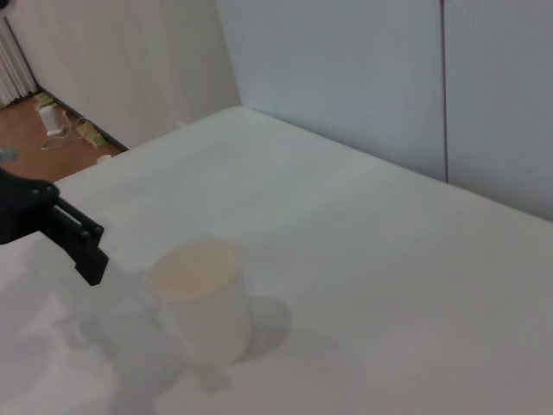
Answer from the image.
Distance from the white paper cup at <201, 300> to point <137, 282>?
About 6.7in.
Distance from point <23, 109> to point <282, 267>?
About 111.9in.
Distance from point <60, 142> to point <146, 41>?
About 52.9in.
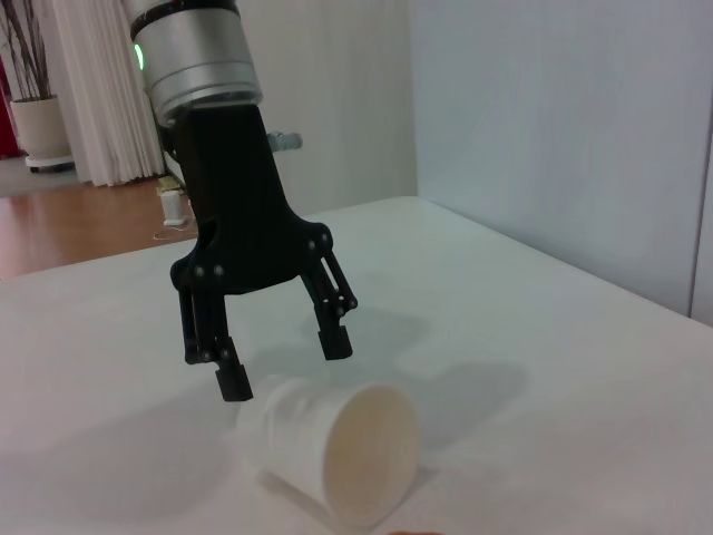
Distance from point <653, 133> to the potted plant at <23, 112>?
About 133.9in.
Distance from point <621, 56> to point <369, 154>?
About 24.3in.
Distance from point <352, 41> to point <241, 333>?
About 26.8in.
